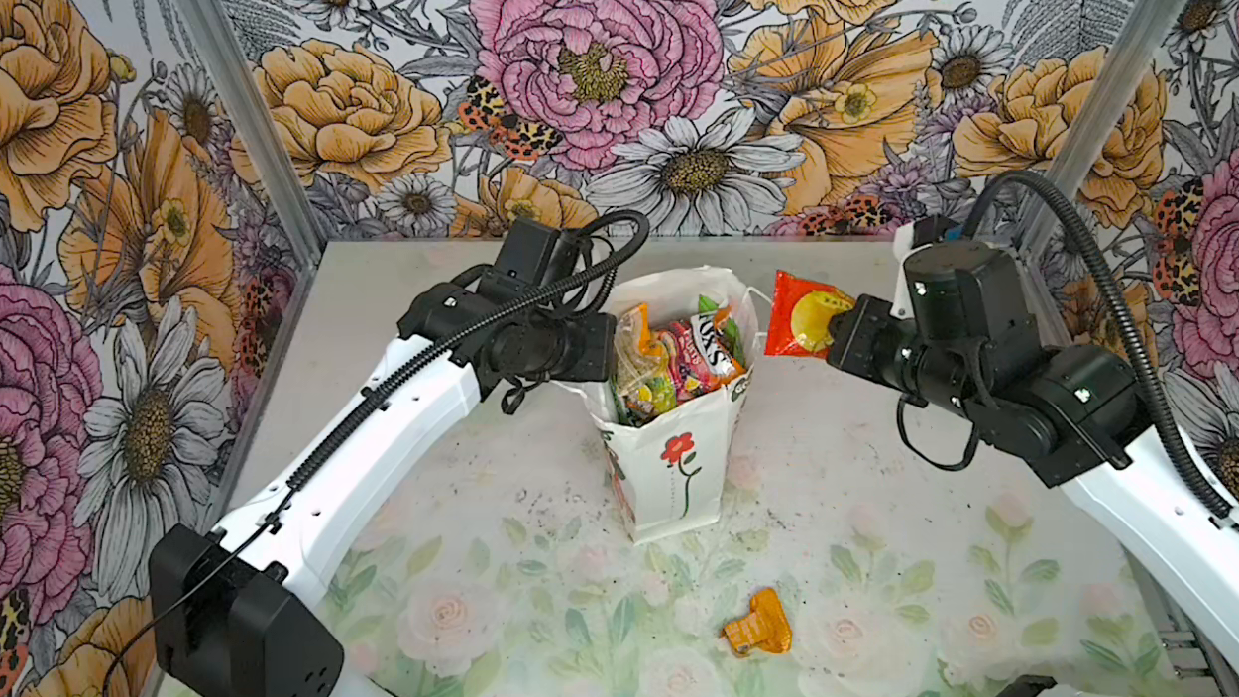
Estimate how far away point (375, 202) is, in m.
1.203
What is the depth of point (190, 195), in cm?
93.6
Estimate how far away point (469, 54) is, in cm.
100.8
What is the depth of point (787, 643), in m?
0.824
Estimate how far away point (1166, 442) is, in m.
0.425
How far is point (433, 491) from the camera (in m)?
0.948
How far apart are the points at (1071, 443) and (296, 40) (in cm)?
99.0
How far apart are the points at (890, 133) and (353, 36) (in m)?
0.767
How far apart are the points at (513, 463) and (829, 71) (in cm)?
68.1
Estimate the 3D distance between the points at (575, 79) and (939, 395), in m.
0.690
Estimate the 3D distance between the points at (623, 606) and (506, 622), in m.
0.133
